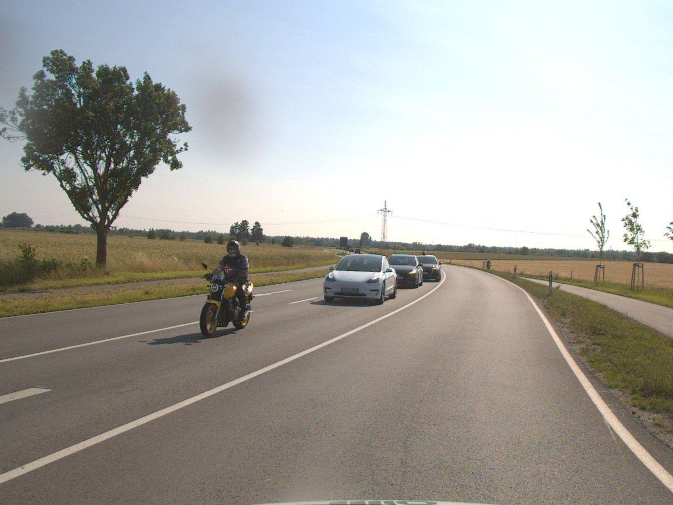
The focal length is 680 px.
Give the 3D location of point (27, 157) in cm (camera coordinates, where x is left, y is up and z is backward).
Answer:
(1450, 426, -3203)

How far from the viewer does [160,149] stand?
30645mm

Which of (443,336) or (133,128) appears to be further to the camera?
(133,128)

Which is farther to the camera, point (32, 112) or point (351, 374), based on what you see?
point (32, 112)

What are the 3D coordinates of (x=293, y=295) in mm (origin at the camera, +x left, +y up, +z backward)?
(1479, -1411, -23304)

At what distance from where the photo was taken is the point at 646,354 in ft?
37.1

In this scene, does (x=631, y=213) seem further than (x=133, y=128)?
Yes

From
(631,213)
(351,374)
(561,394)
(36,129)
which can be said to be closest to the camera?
(561,394)

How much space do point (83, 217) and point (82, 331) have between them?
72.1 ft

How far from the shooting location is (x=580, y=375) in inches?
354

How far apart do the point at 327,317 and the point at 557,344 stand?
5631mm

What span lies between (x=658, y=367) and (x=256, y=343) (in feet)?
19.9

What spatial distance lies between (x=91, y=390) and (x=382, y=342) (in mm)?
5573

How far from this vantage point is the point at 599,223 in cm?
5452

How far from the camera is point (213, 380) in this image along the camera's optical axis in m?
7.91

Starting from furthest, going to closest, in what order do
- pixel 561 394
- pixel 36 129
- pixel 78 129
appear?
1. pixel 78 129
2. pixel 36 129
3. pixel 561 394

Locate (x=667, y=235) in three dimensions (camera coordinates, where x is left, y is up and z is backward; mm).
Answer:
(-17432, 826, -35532)

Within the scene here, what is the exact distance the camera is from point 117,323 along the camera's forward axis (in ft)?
44.6

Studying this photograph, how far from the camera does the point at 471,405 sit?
7.14 meters

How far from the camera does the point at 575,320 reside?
17.0 m

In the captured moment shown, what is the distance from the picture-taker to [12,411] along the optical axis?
6.33 metres

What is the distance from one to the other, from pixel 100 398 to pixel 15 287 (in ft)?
67.5

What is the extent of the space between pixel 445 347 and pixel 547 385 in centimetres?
314
